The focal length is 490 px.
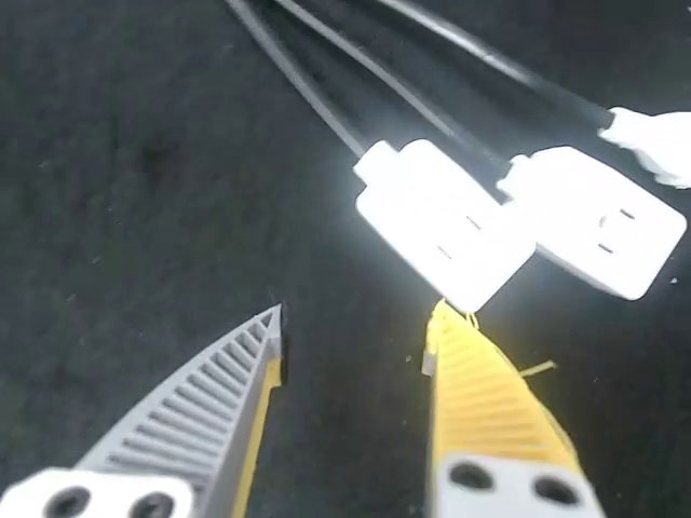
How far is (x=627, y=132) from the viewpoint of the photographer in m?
0.14

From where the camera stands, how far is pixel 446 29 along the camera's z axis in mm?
148

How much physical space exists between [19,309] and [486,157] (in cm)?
14.8

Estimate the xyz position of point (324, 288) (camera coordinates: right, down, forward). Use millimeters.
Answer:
(-3, 12, 158)

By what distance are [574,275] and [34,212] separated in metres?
0.17

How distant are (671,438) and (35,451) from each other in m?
0.22

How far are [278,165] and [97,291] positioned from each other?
0.223ft

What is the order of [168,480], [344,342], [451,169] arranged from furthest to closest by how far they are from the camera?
[344,342], [451,169], [168,480]

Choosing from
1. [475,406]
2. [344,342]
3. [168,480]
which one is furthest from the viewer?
[344,342]

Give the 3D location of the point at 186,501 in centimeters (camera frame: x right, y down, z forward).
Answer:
(-2.1, 3.5, 7.0)

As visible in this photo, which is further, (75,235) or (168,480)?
(75,235)

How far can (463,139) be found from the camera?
144mm

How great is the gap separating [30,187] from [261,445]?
0.11m

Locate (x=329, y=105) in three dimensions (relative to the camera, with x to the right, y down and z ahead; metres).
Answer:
(-0.001, -0.044, 0.147)

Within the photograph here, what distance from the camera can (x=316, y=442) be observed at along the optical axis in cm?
16.7

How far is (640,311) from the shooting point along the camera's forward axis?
6.56 inches

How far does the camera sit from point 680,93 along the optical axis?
15.6 centimetres

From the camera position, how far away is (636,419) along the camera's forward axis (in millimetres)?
173

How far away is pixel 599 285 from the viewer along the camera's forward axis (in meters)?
0.15

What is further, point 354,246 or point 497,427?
point 354,246

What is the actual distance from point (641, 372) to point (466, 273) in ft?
0.28

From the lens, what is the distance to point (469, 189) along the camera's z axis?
136 mm

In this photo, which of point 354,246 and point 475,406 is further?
point 354,246
